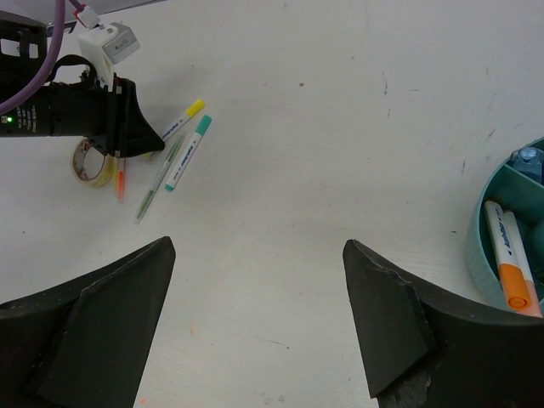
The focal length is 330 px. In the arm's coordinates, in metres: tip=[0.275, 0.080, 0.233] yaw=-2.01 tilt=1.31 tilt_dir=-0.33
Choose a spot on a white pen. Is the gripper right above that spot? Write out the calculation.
White pen: at (180, 167)
Where the gripper would land: (347, 304)
Offset right in the picture ≈ -0.220 m
Offset up in the picture ≈ 0.197 m
Picture right, in the arm's axes = (cos(yaw), sin(yaw)) = (cos(-2.01), sin(-2.01)) = (-0.425, -0.905)
Picture up, in the arm's axes = (-sin(yaw), cos(yaw)) = (0.905, -0.425)
Move = offset right · picture right + offset up · picture up = -0.220 · (-0.425, -0.905) + 0.197 · (0.905, -0.425) = (0.272, 0.115) m
Goal = tip + move = (0.275, 0.080) + (0.272, 0.115) = (0.547, 0.195) m
Distance to move = √(0.272² + 0.115²) = 0.295 m
Lined up (within 0.02 m)? 0.295 ≥ 0.02, so no
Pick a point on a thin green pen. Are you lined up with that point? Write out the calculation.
Thin green pen: at (176, 146)
Where the gripper would land: (347, 304)
Offset right in the picture ≈ -0.233 m
Offset up in the picture ≈ 0.237 m
Picture right, in the arm's axes = (cos(yaw), sin(yaw)) = (cos(-2.01), sin(-2.01)) = (-0.425, -0.905)
Picture up, in the arm's axes = (-sin(yaw), cos(yaw)) = (0.905, -0.425)
Move = offset right · picture right + offset up · picture up = -0.233 · (-0.425, -0.905) + 0.237 · (0.905, -0.425) = (0.314, 0.110) m
Goal = tip + move = (0.275, 0.080) + (0.314, 0.110) = (0.589, 0.190) m
Distance to move = √(0.314² + 0.110²) = 0.333 m
Lined up (within 0.02 m)? 0.333 ≥ 0.02, so no
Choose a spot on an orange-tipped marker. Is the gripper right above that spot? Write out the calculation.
Orange-tipped marker: at (512, 280)
Where the gripper would land: (347, 304)
Offset right in the picture ≈ 0.120 m
Offset up in the picture ≈ -0.004 m
Picture right, in the arm's axes = (cos(yaw), sin(yaw)) = (cos(-2.01), sin(-2.01)) = (-0.425, -0.905)
Picture up, in the arm's axes = (-sin(yaw), cos(yaw)) = (0.905, -0.425)
Move = offset right · picture right + offset up · picture up = 0.120 · (-0.425, -0.905) + (-0.004) · (0.905, -0.425) = (-0.055, -0.107) m
Goal = tip + move = (0.275, 0.080) + (-0.055, -0.107) = (0.220, -0.027) m
Distance to move = √((-0.055)² + (-0.107)²) = 0.120 m
Lined up (within 0.02 m)? 0.120 ≥ 0.02, so no
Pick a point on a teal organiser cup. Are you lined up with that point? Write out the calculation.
Teal organiser cup: at (518, 193)
Where the gripper would land: (347, 304)
Offset right in the picture ≈ 0.145 m
Offset up in the picture ≈ 0.063 m
Picture right, in the arm's axes = (cos(yaw), sin(yaw)) = (cos(-2.01), sin(-2.01)) = (-0.425, -0.905)
Picture up, in the arm's axes = (-sin(yaw), cos(yaw)) = (0.905, -0.425)
Move = offset right · picture right + offset up · picture up = 0.145 · (-0.425, -0.905) + 0.063 · (0.905, -0.425) = (-0.005, -0.158) m
Goal = tip + move = (0.275, 0.080) + (-0.005, -0.158) = (0.270, -0.078) m
Distance to move = √((-0.005)² + (-0.158)²) = 0.158 m
Lined up (within 0.02 m)? 0.158 ≥ 0.02, so no
